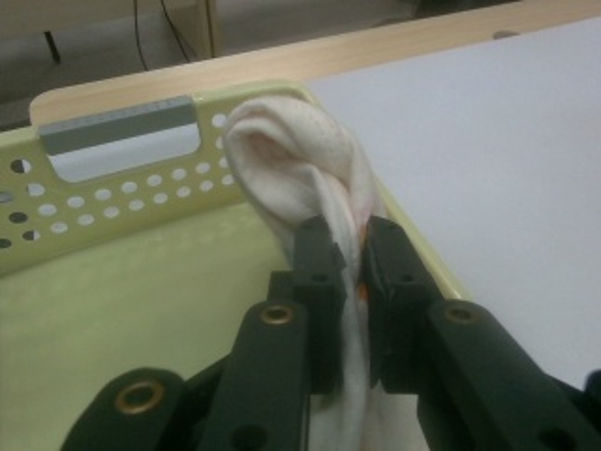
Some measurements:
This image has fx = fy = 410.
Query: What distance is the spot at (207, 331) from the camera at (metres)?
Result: 0.230 metres.
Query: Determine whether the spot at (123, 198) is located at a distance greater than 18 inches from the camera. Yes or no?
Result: No.
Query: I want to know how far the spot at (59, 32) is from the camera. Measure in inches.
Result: 60.7 inches.
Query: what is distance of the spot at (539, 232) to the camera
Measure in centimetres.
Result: 29.4 centimetres.
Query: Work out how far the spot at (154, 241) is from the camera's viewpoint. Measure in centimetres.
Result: 26.4 centimetres.
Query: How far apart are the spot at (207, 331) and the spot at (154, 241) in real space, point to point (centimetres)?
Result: 7.3 centimetres.
